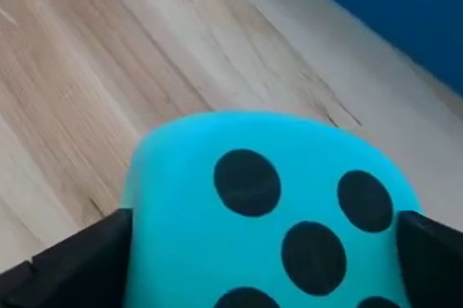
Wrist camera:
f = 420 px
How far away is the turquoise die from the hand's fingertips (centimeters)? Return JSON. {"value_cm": 2.7}
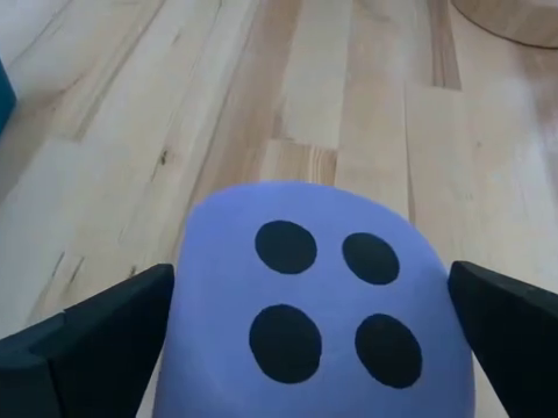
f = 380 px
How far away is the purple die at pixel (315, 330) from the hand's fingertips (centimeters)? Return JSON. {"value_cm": 2.1}
